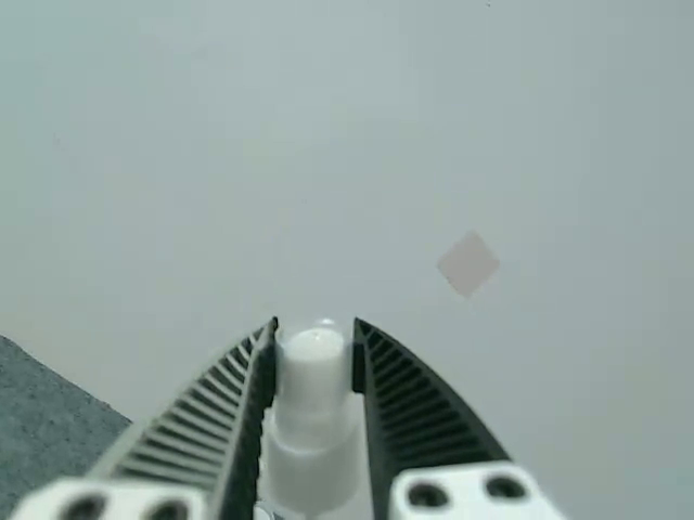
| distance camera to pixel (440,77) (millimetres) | 379 |
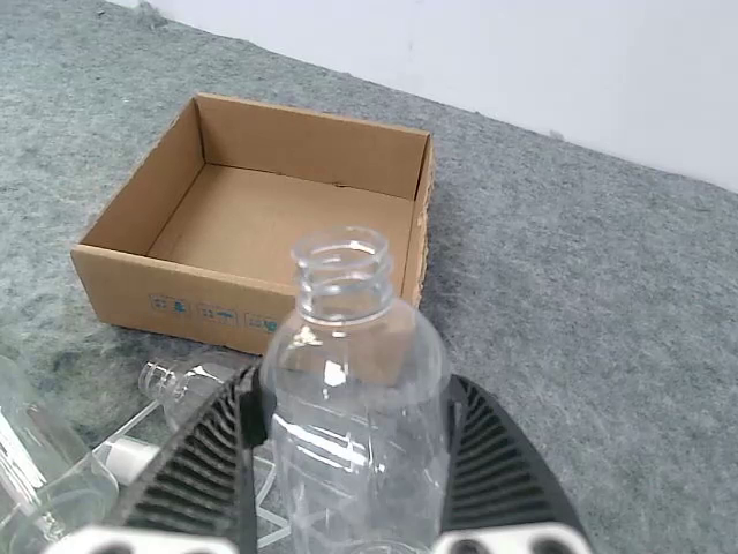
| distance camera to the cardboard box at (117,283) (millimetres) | 235 |
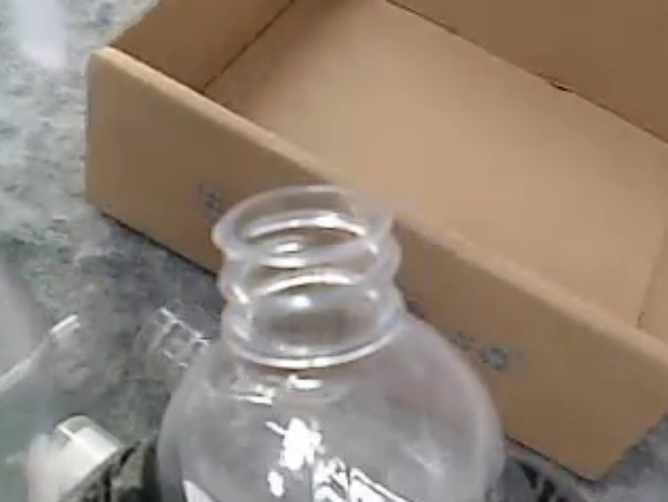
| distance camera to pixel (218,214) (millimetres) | 228 |
